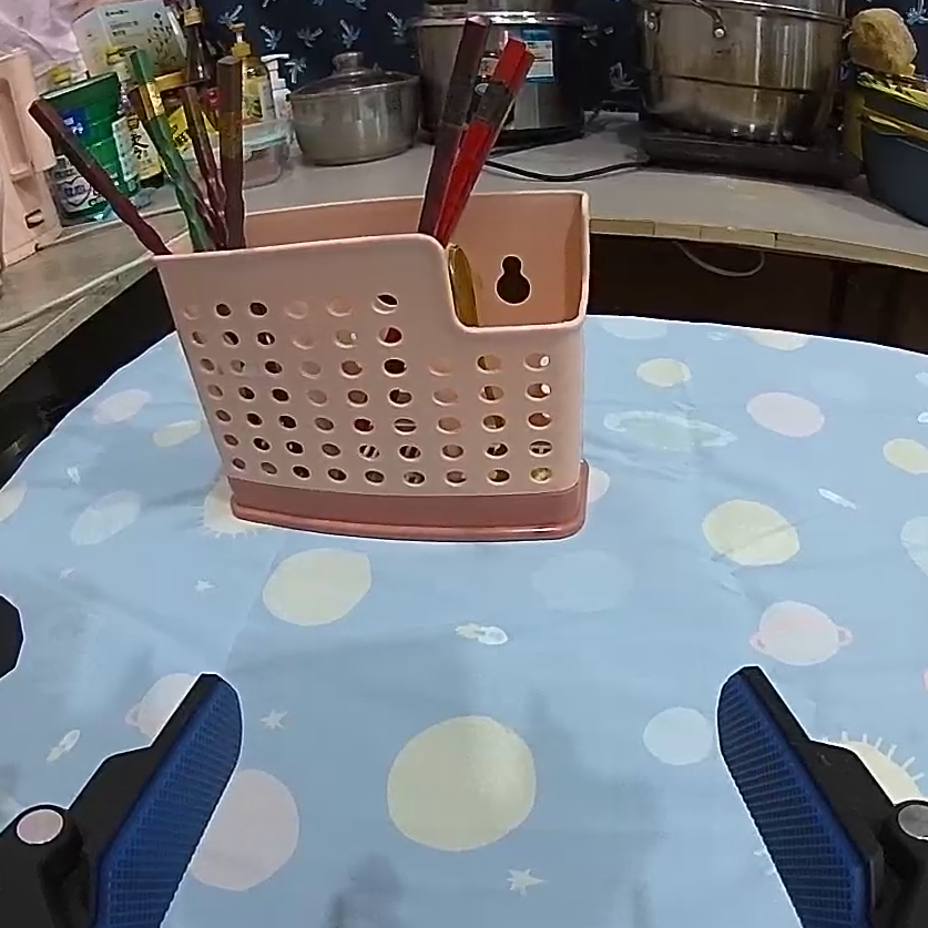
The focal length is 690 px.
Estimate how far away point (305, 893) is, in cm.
19.6
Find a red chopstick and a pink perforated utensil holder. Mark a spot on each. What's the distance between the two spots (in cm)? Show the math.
Red chopstick: pixel (505, 84), depth ~ 24.0 cm
Pink perforated utensil holder: pixel (356, 410), depth ~ 28.8 cm
Difference across the image ~ 14.3 cm
Depth difference = 28.8 - 24.0 = 4.8 cm
Distance = sqrt(difference across the image**2 + depth difference**2) = sqrt(14.3**2 + 4.8**2) = 15.1 cm
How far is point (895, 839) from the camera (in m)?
0.060
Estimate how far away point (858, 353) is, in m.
0.436
